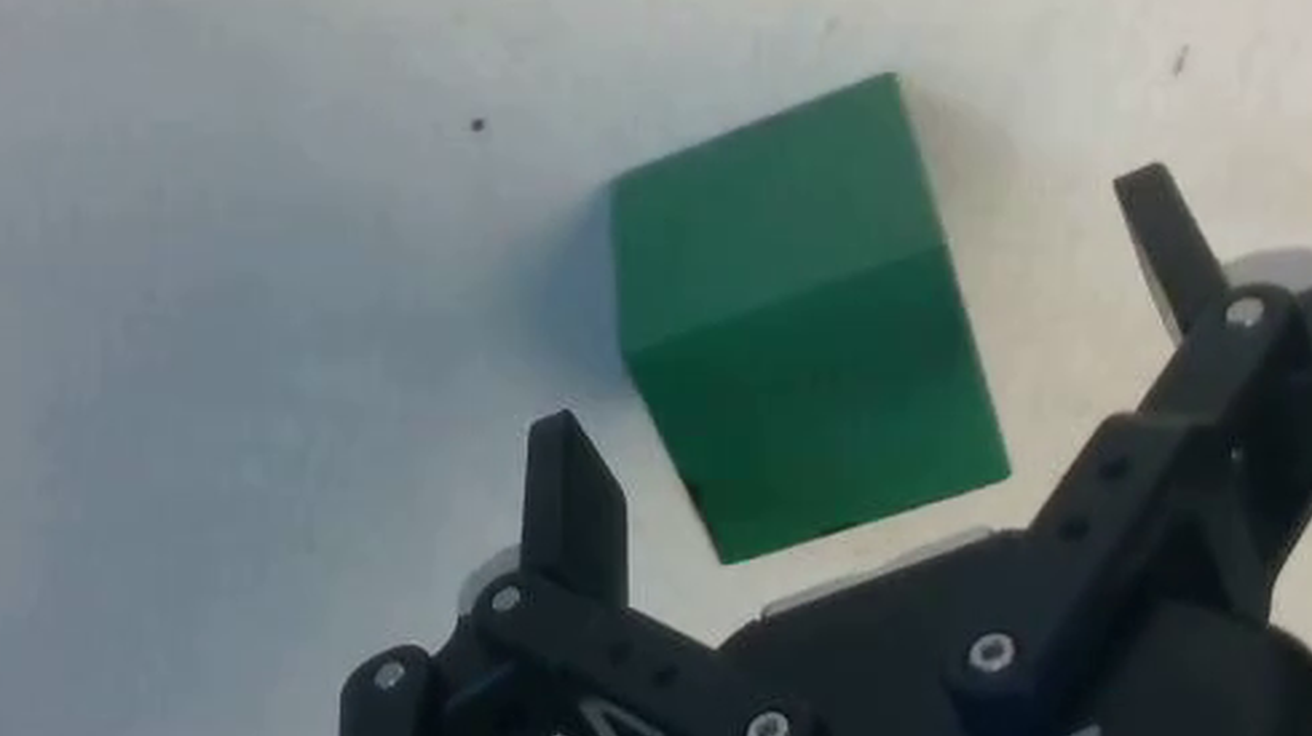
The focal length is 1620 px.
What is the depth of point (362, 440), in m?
0.312
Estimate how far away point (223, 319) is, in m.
0.292
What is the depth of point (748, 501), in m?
0.253
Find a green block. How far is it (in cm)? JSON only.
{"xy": [804, 317], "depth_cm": 23.2}
